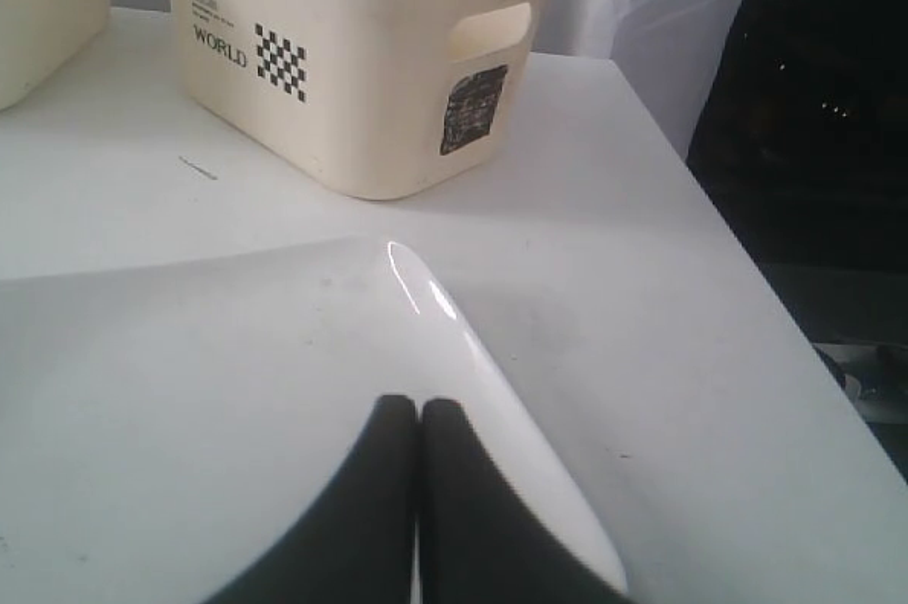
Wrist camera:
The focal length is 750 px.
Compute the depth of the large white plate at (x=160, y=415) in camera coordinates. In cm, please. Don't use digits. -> thirty-two centimetres
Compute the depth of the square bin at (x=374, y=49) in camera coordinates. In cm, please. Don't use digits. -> thirty-nine centimetres
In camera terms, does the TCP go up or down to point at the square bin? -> up
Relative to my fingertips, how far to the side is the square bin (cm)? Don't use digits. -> two centimetres left
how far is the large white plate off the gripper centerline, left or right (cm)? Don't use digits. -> eleven centimetres left
